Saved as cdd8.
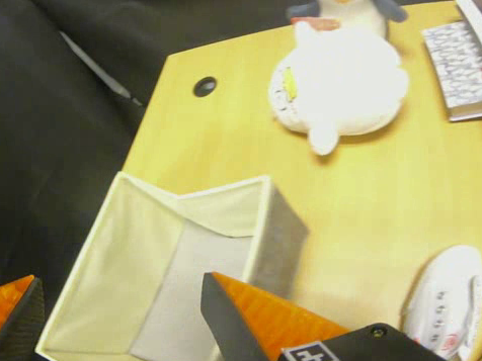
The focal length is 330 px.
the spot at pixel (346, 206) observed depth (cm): 39.9
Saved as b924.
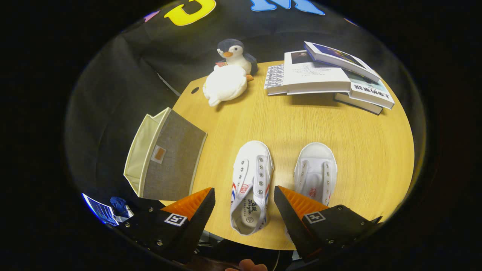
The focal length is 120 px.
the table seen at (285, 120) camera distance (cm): 30.9
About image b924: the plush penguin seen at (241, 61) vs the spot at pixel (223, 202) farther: plush penguin seen at (241, 61)
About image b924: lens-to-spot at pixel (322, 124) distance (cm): 26.4
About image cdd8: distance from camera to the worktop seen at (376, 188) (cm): 39.4
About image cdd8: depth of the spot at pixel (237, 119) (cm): 56.2
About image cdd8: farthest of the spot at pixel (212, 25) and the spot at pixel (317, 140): spot at pixel (212, 25)
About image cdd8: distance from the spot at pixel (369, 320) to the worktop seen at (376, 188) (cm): 17.5
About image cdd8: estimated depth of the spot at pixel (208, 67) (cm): 69.6
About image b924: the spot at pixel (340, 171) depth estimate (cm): 19.6
